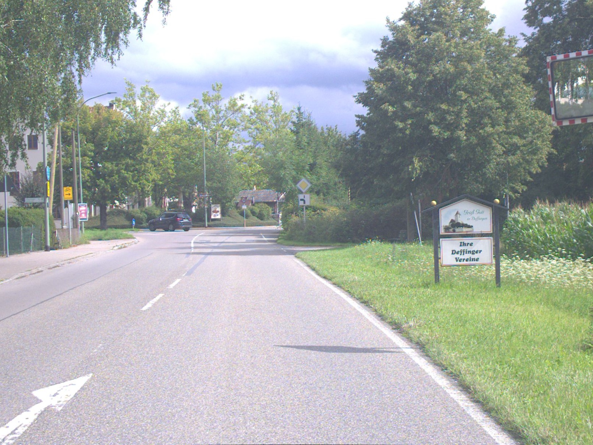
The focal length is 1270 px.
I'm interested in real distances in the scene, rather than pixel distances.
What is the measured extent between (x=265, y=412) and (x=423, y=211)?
141ft

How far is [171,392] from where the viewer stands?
1014 centimetres

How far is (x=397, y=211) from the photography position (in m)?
62.3

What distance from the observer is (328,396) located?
32.7ft

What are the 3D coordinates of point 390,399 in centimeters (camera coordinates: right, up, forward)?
(72, -136, 981)

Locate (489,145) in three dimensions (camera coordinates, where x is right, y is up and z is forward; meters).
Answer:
(7.27, 2.85, 47.77)

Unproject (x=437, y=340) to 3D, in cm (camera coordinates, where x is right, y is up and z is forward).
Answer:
(149, -124, 1344)

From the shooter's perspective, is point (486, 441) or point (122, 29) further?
point (122, 29)

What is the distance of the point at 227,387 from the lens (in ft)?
34.3

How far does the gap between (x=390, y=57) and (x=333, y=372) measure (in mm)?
41077

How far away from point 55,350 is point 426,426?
5682 millimetres

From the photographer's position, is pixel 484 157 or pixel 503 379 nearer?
pixel 503 379

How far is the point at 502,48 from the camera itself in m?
51.9

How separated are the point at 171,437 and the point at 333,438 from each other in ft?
3.41

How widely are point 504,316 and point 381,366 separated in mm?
5262

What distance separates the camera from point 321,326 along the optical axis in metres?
15.8

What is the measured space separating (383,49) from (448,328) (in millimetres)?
36808

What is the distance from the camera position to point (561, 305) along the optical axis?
1957cm

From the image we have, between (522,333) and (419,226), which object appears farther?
(419,226)

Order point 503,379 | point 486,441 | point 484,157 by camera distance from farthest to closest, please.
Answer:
point 484,157 > point 503,379 > point 486,441

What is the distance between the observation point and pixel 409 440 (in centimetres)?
812

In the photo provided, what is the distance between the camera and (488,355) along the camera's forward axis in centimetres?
1212

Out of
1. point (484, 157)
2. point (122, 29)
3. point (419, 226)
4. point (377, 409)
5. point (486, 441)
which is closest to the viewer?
point (486, 441)
